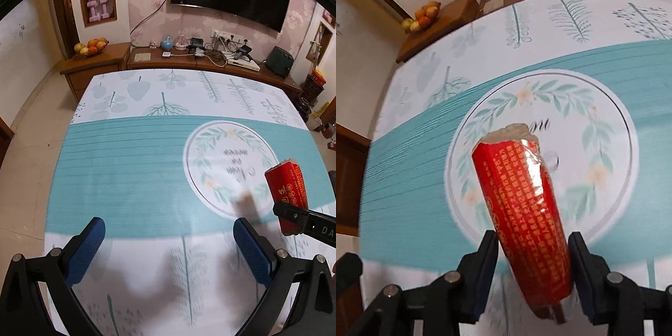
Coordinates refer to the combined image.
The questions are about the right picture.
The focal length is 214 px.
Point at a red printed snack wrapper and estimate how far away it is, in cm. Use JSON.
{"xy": [525, 217], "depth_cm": 8.5}
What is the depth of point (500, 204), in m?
0.087
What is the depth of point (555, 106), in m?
0.204
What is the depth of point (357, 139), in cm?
145.4
